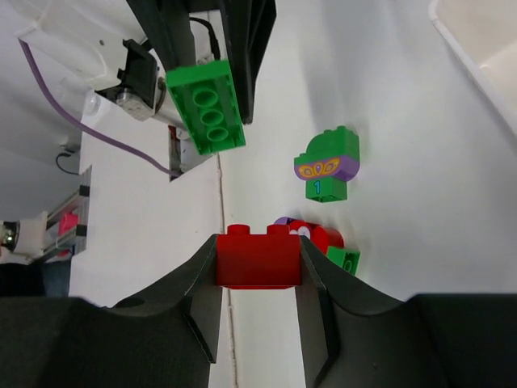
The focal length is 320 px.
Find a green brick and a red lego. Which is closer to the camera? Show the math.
Green brick: pixel (202, 90), depth: about 15.3 cm
Red lego: pixel (254, 262), depth: about 11.7 cm
Compare the depths: 11.7 < 15.3
Answer: red lego
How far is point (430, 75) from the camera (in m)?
0.301
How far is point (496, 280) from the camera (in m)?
0.239
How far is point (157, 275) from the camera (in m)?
0.550
